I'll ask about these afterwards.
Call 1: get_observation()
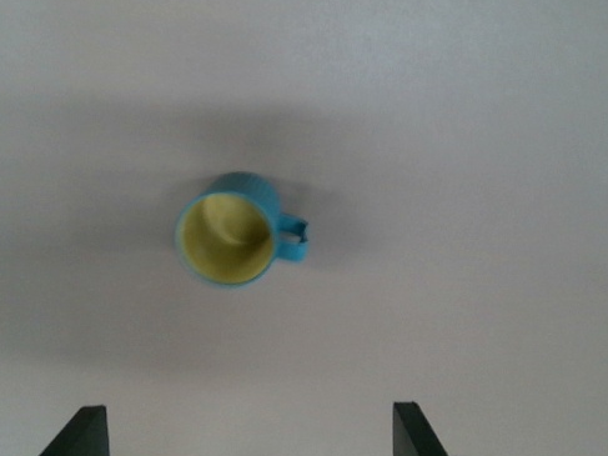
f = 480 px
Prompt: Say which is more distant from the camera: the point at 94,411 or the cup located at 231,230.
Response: cup located at 231,230

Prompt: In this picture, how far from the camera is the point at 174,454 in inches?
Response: 22.4

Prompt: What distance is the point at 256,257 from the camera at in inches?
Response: 17.7

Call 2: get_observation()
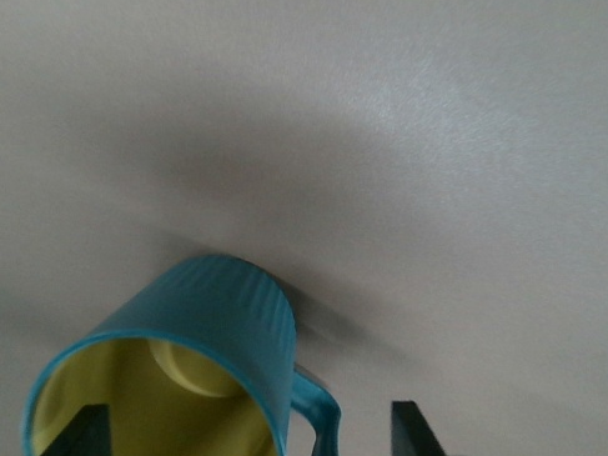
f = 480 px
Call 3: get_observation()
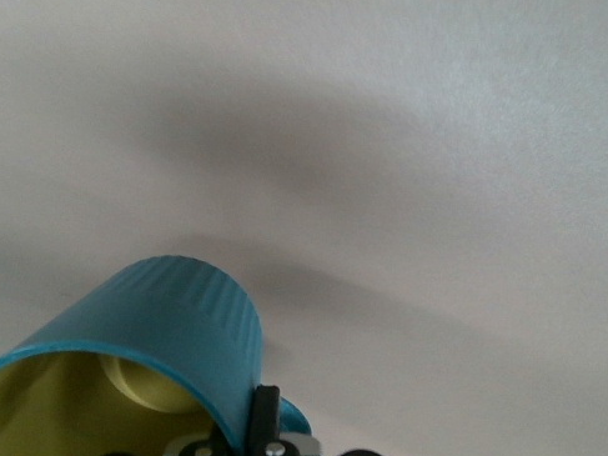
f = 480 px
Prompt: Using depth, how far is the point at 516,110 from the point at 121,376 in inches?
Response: 8.3

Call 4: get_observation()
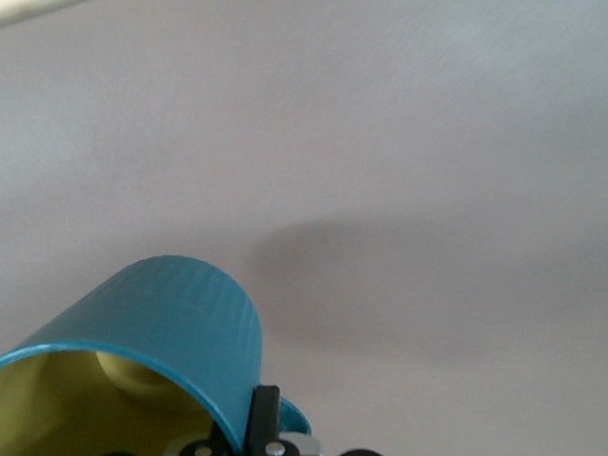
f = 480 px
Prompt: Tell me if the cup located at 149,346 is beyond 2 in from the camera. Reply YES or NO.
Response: YES

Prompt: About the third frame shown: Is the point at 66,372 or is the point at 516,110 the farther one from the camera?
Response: point at 516,110

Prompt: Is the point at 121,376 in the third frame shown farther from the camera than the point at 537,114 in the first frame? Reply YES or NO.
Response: NO

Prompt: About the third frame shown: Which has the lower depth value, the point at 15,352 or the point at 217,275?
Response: point at 15,352

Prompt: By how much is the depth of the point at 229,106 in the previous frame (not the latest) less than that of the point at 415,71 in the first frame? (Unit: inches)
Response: 7.8

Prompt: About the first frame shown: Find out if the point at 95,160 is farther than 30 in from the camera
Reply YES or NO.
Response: NO

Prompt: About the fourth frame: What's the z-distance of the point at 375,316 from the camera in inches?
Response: 11.5

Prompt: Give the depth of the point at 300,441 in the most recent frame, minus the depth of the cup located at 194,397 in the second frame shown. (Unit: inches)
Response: -3.9

